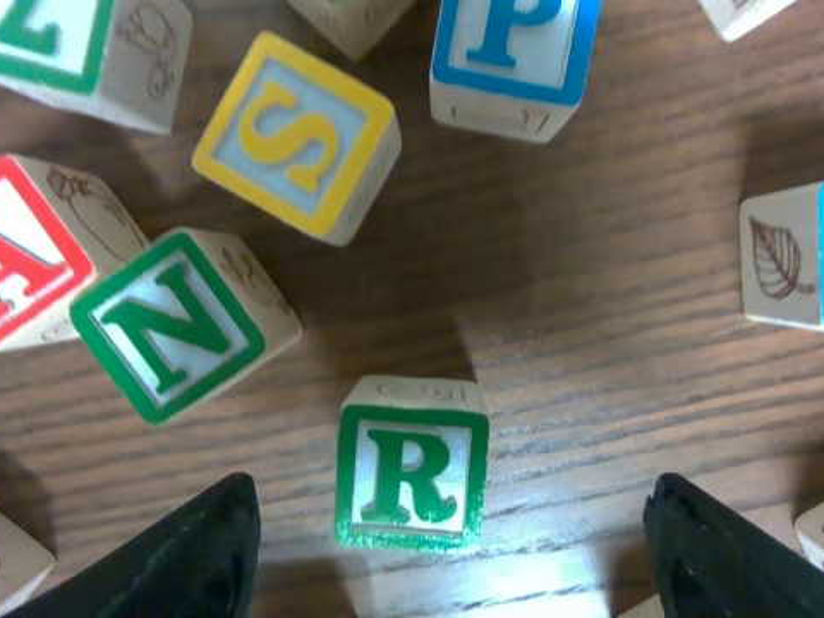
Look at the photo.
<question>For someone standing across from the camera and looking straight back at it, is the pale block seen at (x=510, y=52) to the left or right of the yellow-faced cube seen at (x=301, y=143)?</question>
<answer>left</answer>
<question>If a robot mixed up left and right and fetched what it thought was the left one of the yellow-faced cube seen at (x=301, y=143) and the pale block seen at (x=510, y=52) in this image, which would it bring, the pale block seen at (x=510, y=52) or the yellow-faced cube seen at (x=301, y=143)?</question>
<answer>the pale block</answer>
